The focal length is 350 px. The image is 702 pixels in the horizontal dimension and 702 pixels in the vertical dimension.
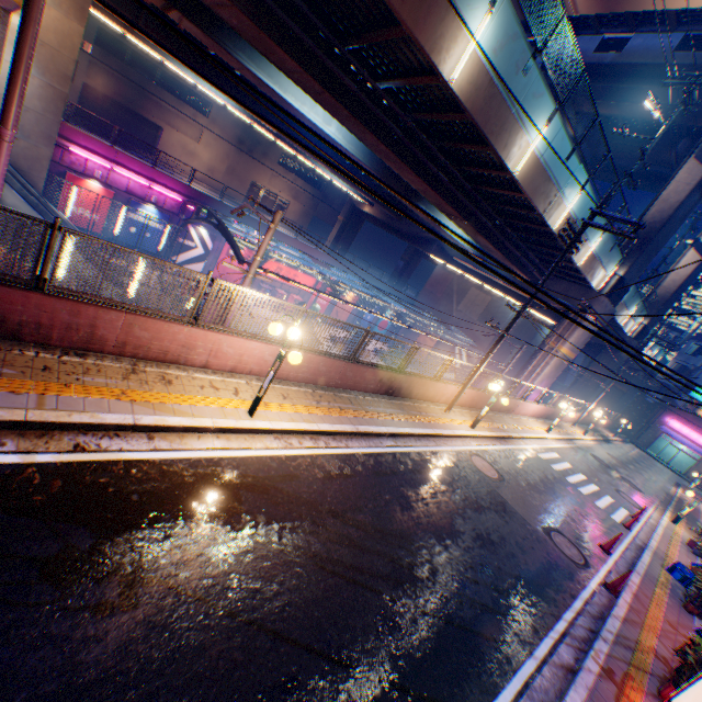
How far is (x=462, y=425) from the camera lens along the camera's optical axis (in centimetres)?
1497

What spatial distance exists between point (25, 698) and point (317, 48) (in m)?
14.5

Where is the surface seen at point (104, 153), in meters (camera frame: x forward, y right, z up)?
(22.72, -15.94, 12.81)

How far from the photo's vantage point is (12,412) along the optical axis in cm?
494

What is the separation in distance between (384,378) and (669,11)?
28.7m

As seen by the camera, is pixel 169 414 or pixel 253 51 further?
pixel 253 51

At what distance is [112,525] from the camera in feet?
15.0

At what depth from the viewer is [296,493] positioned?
6.78 m

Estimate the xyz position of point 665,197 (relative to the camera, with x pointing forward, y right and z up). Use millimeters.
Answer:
(22562, 20200, 9836)

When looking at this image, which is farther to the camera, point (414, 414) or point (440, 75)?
point (414, 414)

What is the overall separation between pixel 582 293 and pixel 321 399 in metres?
22.7

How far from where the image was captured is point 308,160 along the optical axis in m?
34.3

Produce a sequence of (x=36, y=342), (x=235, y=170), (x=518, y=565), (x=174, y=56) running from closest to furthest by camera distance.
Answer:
(x=174, y=56)
(x=36, y=342)
(x=518, y=565)
(x=235, y=170)

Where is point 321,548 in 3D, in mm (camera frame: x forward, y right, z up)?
(5961, -494, -3362)

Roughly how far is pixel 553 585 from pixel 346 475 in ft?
19.3

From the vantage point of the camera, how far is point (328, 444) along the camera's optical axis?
28.7ft

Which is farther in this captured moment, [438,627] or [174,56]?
[438,627]

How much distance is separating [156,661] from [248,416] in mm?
4443

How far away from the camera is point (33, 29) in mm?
5645

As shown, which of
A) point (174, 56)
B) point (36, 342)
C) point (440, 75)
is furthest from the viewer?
point (440, 75)

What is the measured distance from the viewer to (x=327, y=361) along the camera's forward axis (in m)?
10.4

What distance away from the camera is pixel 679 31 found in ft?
70.9

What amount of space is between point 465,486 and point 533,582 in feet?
9.49
